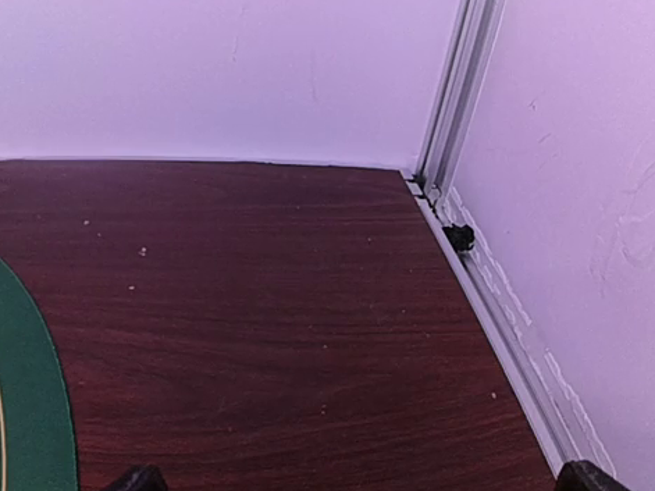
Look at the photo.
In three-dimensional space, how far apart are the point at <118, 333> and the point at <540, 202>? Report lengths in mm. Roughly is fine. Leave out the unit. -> 297
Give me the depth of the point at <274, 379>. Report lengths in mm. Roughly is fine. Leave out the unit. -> 242
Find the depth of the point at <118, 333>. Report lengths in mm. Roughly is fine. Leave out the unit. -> 247
